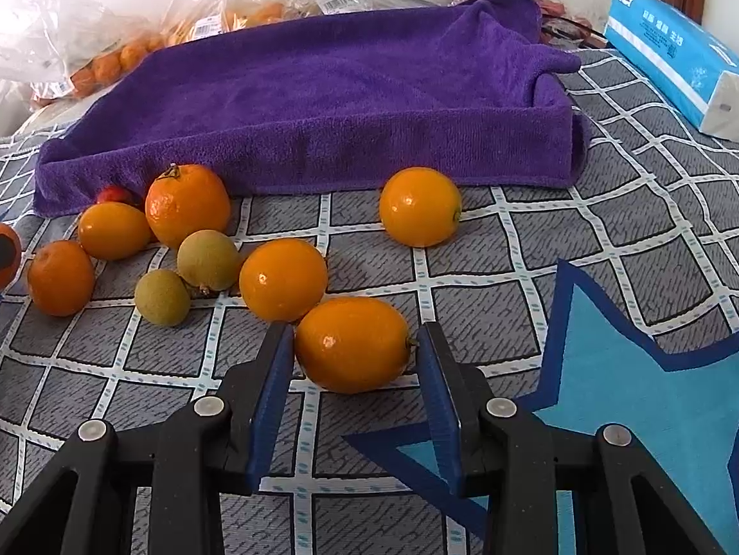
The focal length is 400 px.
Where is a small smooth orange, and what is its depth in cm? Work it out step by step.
Position in the image: (420, 204)
Endpoints: (379, 207), (461, 207)
Size in the image = 461 - 379 = 82 px
Physical size ≈ 3.4 cm
Distance from the camera = focal length × physical size / size in the image = 400 × 3.4 / 82 = 16.6 cm
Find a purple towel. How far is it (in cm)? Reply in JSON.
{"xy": [335, 102], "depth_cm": 26.3}
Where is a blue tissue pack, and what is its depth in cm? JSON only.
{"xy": [660, 47], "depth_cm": 21.7}
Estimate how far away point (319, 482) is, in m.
0.100
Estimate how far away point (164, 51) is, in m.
0.338
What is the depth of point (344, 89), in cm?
27.5
